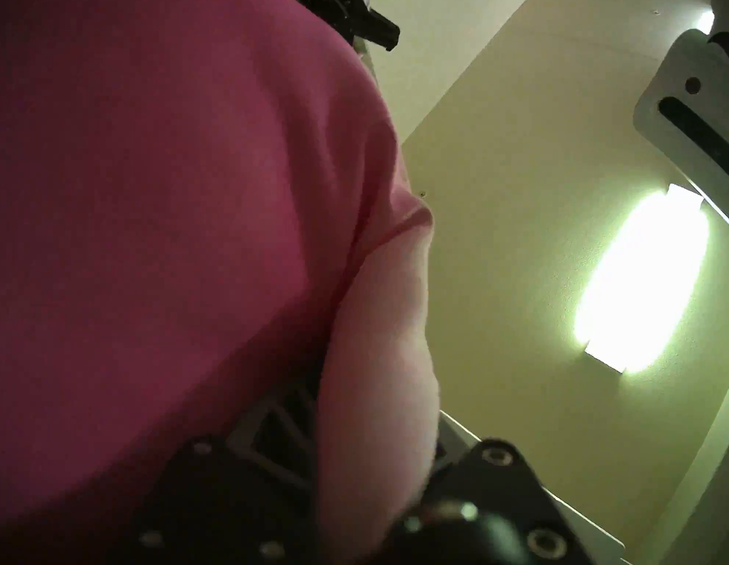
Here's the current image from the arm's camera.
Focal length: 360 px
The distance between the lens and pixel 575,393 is 176.4 cm.
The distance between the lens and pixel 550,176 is 233.2 cm.
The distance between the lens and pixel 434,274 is 237.5 cm.
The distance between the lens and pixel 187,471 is 6.7 cm.
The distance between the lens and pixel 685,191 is 190.2 cm.
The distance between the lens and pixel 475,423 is 189.3 cm.
